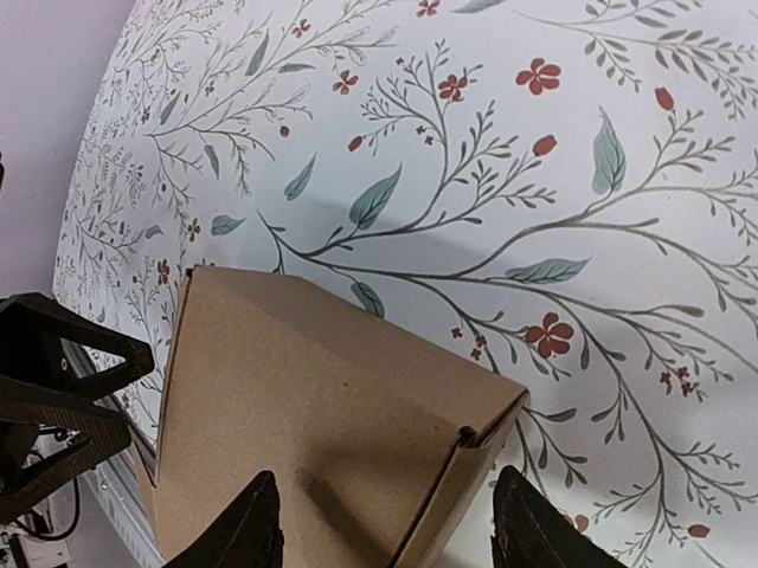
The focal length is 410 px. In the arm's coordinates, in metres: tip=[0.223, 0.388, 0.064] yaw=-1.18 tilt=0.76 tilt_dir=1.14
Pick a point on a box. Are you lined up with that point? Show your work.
Box: pixel (320, 415)
Where the gripper would land, going straight down: (385, 490)
Gap right in the image: about -0.016 m
Gap up in the image: about 0.019 m
Image right, in the arm's axes = (cos(yaw), sin(yaw)) = (cos(-1.18), sin(-1.18)) = (0.381, -0.925)
Image up, in the arm's axes = (-sin(yaw), cos(yaw)) = (0.925, 0.381)
Move = gap right * image right + gap up * image up = -0.016 * (0.381, -0.925) + 0.019 * (0.925, 0.381) = (0.011, 0.022) m
Goal = tip + move = (0.223, 0.388) + (0.011, 0.022) = (0.234, 0.410) m
Length of the move = sqrt(0.011^2 + 0.022^2) = 0.025 m
Lined up (within 0.02 m)? 0.025 >= 0.02, so no
